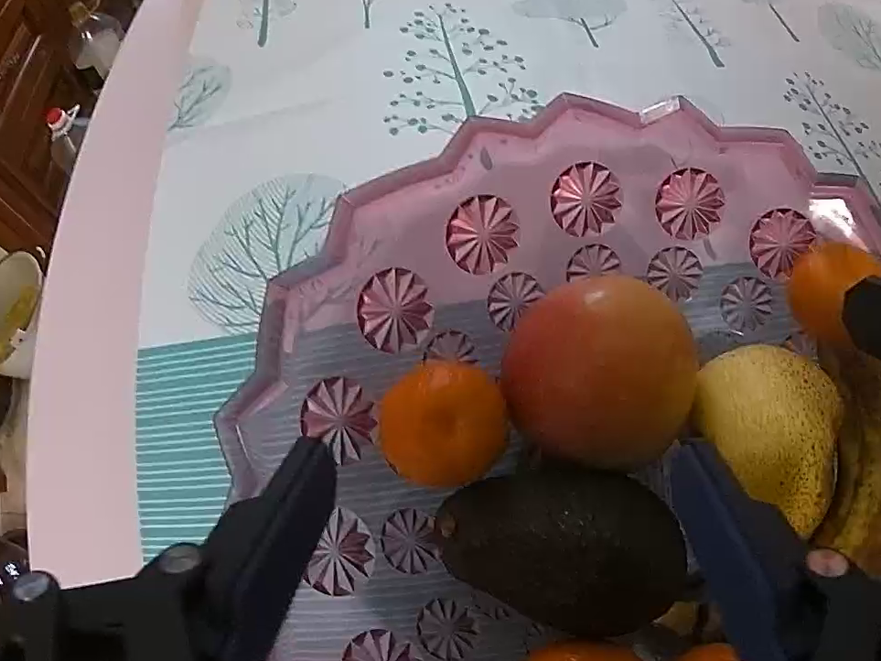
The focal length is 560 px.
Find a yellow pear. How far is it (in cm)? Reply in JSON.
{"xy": [772, 428], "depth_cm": 15.2}
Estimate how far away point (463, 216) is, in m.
0.201
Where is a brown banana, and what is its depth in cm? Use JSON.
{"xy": [875, 467], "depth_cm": 15.8}
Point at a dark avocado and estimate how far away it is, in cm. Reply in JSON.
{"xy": [564, 553], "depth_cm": 15.5}
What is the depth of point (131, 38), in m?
0.322
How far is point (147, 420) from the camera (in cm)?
21.6
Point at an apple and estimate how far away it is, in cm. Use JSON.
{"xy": [595, 372], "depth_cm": 16.2}
